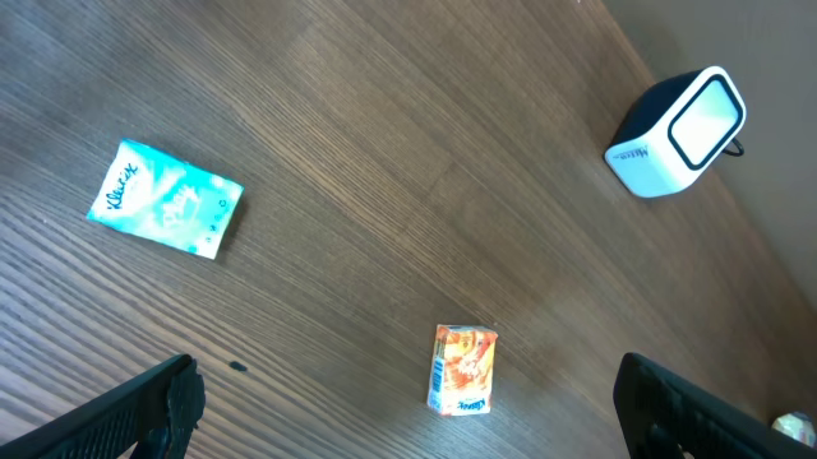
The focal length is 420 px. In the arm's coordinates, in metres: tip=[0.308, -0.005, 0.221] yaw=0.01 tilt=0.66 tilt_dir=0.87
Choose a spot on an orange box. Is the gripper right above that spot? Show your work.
Orange box: at (464, 343)
Going straight down, the gripper lands at: (264, 281)
Offset right in the image ~ 0.161 m
Offset up in the image ~ -0.058 m
Image right, in the arm's axes = (cos(yaw), sin(yaw)) = (cos(0.01), sin(0.01)) = (1.000, 0.010)
Image up, in the arm's axes = (-sin(yaw), cos(yaw)) = (-0.010, 1.000)
Move = offset right * image right + offset up * image up = 0.161 * (1.000, 0.010) + (-0.058) * (-0.010, 1.000) = (0.162, -0.056) m
New position = tip + move = (0.308, -0.005) + (0.162, -0.056) = (0.470, -0.061) m
Length of the move = sqrt(0.162**2 + (-0.056)**2) = 0.171 m
Lined up (within 0.02 m)? 0.171 >= 0.02, so no
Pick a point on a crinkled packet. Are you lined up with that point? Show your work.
Crinkled packet: at (166, 202)
Going straight down, the gripper lands at: (264, 281)
Offset right in the image ~ -0.062 m
Offset up in the image ~ 0.053 m
Image right, in the arm's axes = (cos(yaw), sin(yaw)) = (cos(0.01), sin(0.01)) = (1.000, 0.010)
Image up, in the arm's axes = (-sin(yaw), cos(yaw)) = (-0.010, 1.000)
Move = offset right * image right + offset up * image up = -0.062 * (1.000, 0.010) + 0.053 * (-0.010, 1.000) = (-0.063, 0.052) m
New position = tip + move = (0.308, -0.005) + (-0.063, 0.052) = (0.245, 0.047) m
Length of the move = sqrt((-0.063)**2 + 0.052**2) = 0.082 m
Lined up (within 0.02 m)? 0.082 >= 0.02, so no
